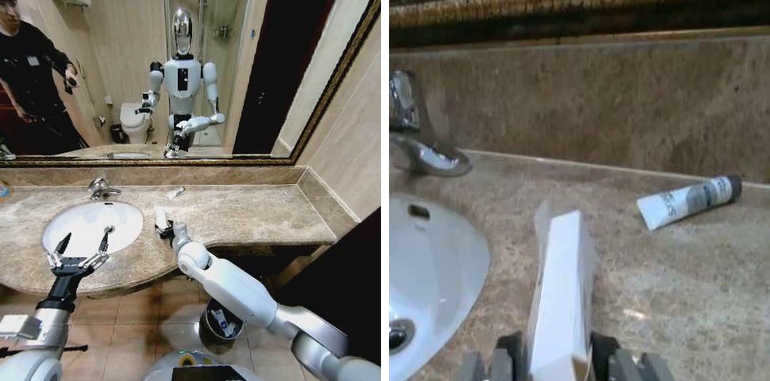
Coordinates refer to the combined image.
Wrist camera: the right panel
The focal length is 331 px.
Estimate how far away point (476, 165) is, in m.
0.524
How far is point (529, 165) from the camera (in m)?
0.502
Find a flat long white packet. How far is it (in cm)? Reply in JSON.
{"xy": [558, 280], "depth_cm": 23.5}
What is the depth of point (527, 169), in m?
0.490
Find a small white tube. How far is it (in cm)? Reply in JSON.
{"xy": [687, 202], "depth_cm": 34.9}
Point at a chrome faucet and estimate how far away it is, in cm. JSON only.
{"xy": [403, 132], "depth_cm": 46.8}
